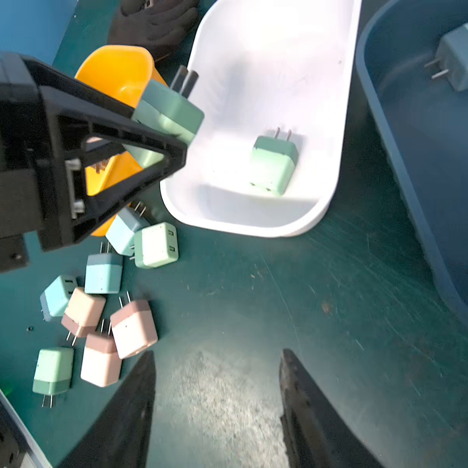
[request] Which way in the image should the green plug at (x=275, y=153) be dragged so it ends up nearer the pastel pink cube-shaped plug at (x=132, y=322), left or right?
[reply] left
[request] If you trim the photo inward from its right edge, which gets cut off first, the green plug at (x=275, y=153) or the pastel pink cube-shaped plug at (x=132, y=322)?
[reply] the green plug
